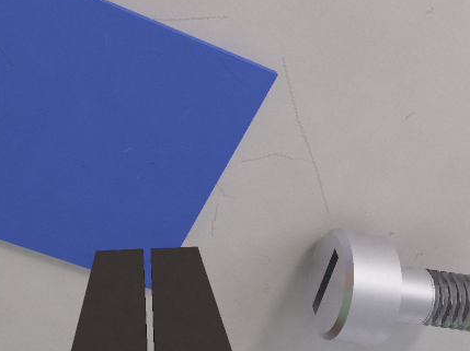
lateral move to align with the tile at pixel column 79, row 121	left: 16 mm
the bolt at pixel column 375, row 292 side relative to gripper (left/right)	right
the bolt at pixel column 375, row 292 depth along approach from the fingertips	63 mm
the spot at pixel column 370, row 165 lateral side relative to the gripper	right
